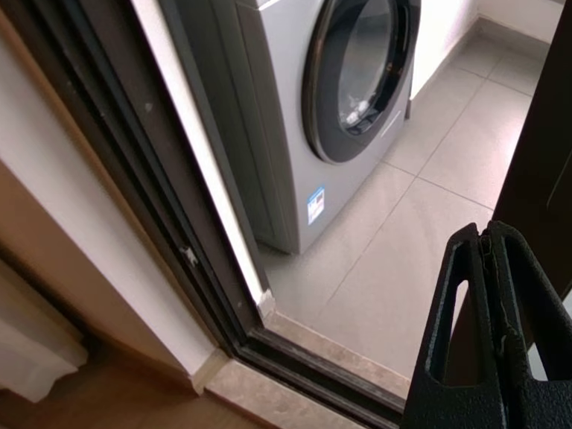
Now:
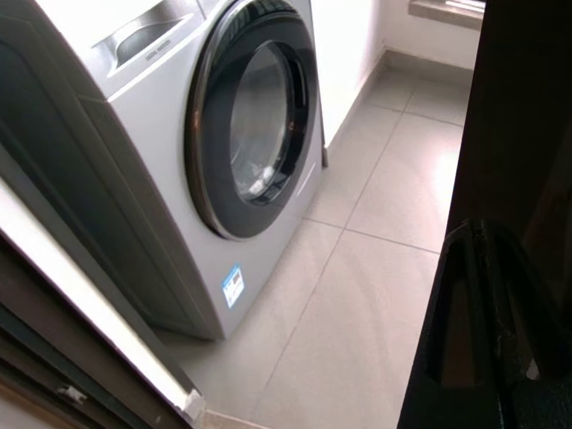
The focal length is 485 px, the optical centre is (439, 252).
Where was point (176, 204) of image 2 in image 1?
[289, 115]
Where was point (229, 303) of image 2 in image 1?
[309, 220]
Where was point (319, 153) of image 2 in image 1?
[405, 103]
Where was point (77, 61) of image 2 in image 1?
out of view
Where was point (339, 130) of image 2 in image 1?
[424, 86]
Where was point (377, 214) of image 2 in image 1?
[448, 168]
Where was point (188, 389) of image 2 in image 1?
[264, 288]
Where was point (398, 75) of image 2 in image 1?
[487, 44]
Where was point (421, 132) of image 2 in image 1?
[499, 100]
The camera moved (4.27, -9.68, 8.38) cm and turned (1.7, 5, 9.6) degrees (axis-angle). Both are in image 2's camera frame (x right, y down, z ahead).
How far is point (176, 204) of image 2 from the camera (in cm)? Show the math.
In image 1: (289, 115)
Lens distortion: small
Without the rotation = (289, 115) rotated by (-1.7, -5, -9.6) degrees = (222, 157)
Shift in y = 157 - 204 = -47 px
Pixels from centre = 157 - 252 = -95 px
Depth = (focal length * move down - pixels from centre * move ahead) / shift = (485 * (-9.68) - (-95) * 8.38) / (-47) = (-4694.8 - (-796.1)) / (-47) = -3898.7 / (-47) = 83.0 cm
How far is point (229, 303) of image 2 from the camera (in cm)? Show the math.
In image 1: (309, 220)
Lens distortion: small
Without the rotation = (309, 220) rotated by (-1.7, -5, -9.6) degrees = (260, 260)
Shift in y = 260 - 303 = -43 px
Pixels from centre = 260 - 252 = 8 px
Depth = (focal length * move down - pixels from centre * move ahead) / shift = (485 * (-9.68) - 8 * 8.38) / (-43) = (-4694.8 - 67.04) / (-43) = -4761.84 / (-43) = 110.7 cm
